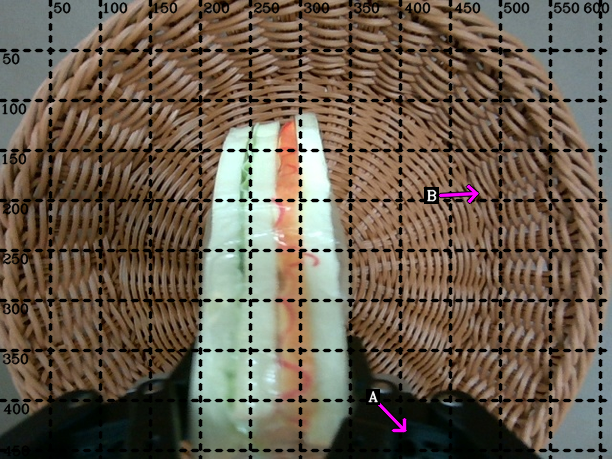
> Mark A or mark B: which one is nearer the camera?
mark A
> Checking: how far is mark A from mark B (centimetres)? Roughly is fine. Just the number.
15
